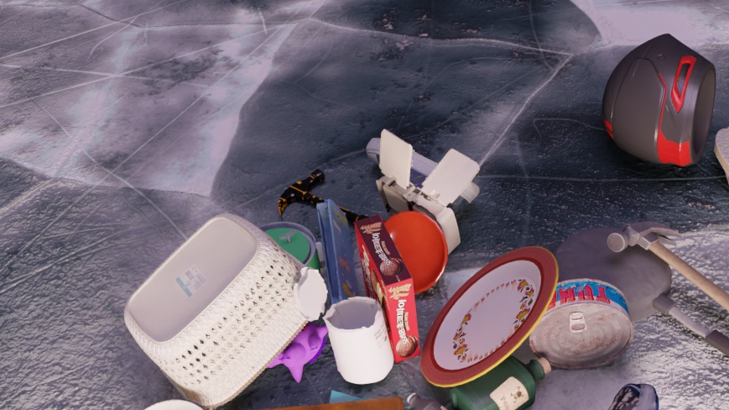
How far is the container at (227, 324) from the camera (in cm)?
102.3
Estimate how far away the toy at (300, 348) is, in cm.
105.9
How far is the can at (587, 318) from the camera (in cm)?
99.1
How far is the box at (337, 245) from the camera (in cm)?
115.0
